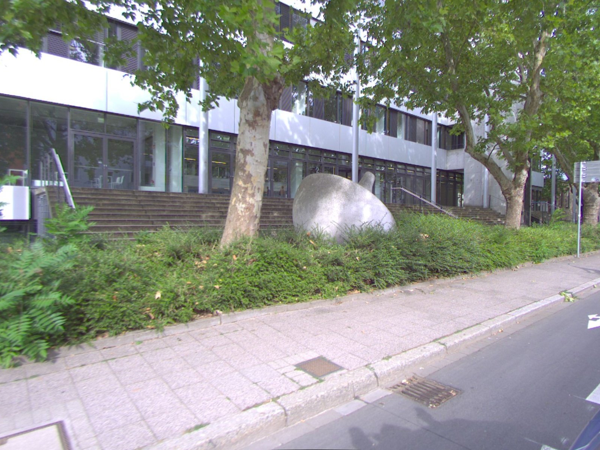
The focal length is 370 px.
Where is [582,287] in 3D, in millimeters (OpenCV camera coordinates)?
(5985, 1285, 7654)

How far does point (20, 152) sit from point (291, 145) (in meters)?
14.5

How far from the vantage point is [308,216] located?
7757 mm

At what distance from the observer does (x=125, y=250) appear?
17.6 ft

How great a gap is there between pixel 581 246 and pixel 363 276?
1174 cm

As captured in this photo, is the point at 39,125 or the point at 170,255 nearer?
the point at 170,255

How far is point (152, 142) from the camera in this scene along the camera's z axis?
17.9m

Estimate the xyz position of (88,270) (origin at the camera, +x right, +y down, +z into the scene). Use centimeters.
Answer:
(-217, 45, 395)

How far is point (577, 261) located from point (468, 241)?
241 inches

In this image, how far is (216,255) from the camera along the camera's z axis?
17.1 ft

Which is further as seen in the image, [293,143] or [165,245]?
[293,143]

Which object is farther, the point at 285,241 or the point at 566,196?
the point at 566,196

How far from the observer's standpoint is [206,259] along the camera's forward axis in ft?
19.1

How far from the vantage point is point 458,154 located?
30986mm

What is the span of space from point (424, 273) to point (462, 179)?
96.5 feet

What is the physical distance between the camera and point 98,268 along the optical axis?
4.02m

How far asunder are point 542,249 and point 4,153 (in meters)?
25.0

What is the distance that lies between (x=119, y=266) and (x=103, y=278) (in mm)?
447

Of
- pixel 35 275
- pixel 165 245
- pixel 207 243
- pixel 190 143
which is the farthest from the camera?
pixel 190 143

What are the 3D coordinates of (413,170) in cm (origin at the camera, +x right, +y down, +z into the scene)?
(1066, -491, 3448)

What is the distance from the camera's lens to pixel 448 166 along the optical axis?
31.6 m

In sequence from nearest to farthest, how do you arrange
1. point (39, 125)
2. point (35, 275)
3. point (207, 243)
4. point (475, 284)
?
1. point (35, 275)
2. point (207, 243)
3. point (475, 284)
4. point (39, 125)

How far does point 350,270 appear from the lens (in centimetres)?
618
